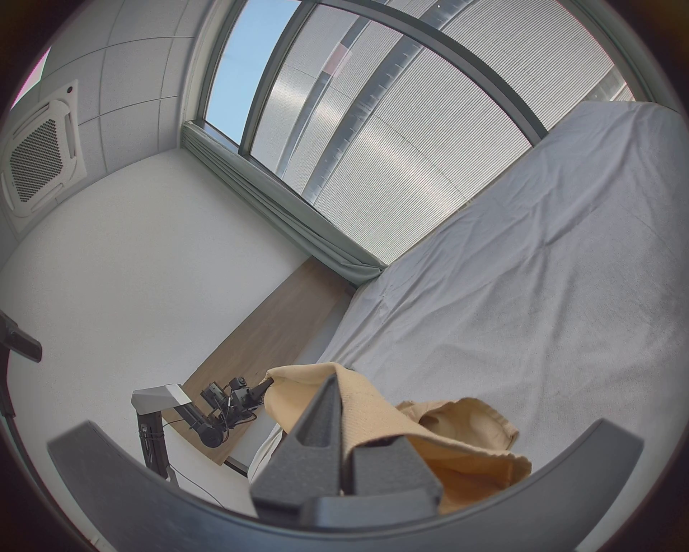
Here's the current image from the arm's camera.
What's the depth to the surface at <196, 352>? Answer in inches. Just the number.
31.6
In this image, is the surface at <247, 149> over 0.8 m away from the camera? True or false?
True.
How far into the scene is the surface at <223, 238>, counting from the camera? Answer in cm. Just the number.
124.6
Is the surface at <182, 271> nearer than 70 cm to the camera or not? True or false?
False.
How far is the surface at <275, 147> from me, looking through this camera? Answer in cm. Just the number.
129.3
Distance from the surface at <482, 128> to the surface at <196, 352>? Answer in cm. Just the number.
198.6
